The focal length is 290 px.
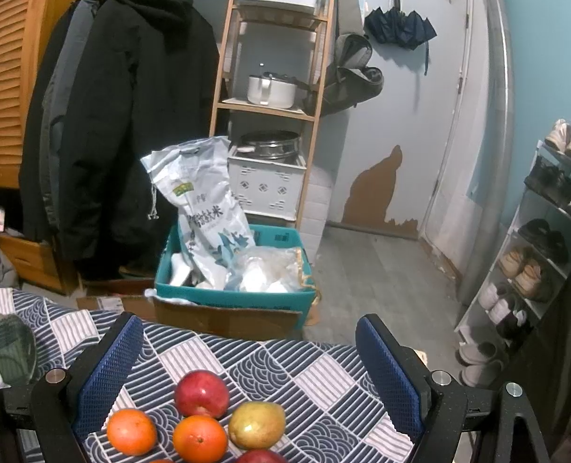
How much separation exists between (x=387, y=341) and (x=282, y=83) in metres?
0.81

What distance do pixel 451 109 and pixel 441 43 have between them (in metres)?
0.42

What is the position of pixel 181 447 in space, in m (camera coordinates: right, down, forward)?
(-0.109, 0.246, 0.247)

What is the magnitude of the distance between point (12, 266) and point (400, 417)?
1.25 m

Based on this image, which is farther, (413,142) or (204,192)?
(413,142)

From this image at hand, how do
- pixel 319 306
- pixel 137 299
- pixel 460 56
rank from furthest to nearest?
pixel 460 56 > pixel 319 306 > pixel 137 299

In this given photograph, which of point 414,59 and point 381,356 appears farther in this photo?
point 414,59

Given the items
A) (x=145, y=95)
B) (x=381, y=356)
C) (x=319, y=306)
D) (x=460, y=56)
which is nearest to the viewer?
(x=381, y=356)

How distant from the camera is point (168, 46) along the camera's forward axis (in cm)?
63.5

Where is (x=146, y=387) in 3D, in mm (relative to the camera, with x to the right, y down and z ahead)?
(-192, 224, 335)

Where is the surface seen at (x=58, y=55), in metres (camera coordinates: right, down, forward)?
(-0.556, -0.462, 0.464)

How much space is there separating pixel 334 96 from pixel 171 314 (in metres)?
0.75

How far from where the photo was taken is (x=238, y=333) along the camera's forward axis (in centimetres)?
64.3

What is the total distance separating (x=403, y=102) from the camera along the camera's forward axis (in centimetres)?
145.4

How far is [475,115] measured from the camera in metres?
1.34

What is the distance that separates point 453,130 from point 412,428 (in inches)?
74.78

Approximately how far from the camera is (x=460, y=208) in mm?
1524

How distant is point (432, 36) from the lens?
110.5 centimetres

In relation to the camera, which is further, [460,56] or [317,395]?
[460,56]

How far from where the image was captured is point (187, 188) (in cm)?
59.0

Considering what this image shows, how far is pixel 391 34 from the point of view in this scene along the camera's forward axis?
1175 millimetres

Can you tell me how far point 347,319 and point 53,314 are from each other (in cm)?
99.6

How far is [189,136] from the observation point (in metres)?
0.70
